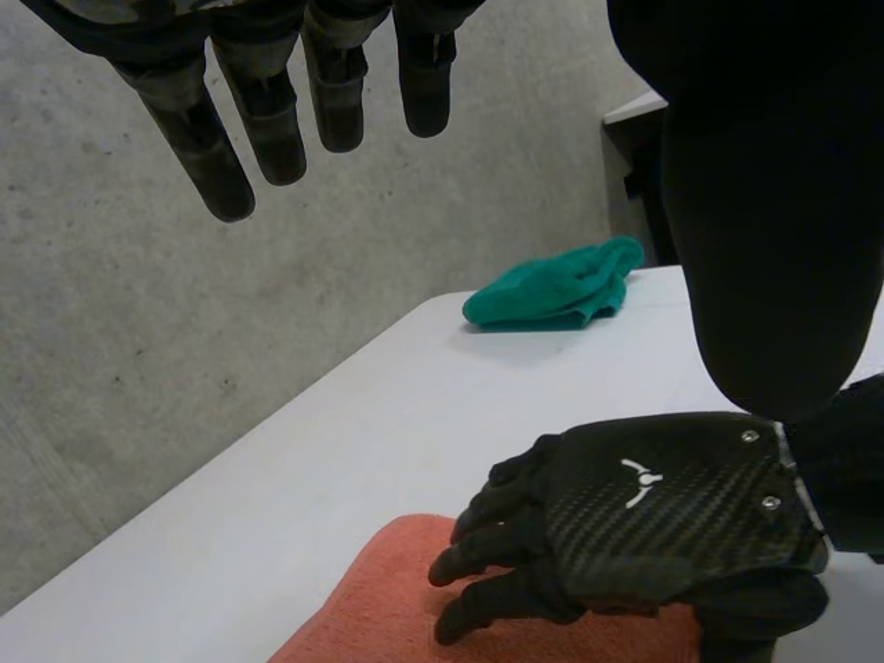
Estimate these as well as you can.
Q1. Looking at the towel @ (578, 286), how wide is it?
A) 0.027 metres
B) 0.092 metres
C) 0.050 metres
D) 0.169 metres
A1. B

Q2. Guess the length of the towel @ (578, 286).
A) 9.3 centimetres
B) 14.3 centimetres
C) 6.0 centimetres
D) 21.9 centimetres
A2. D

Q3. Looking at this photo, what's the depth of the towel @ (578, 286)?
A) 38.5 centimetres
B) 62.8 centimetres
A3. B

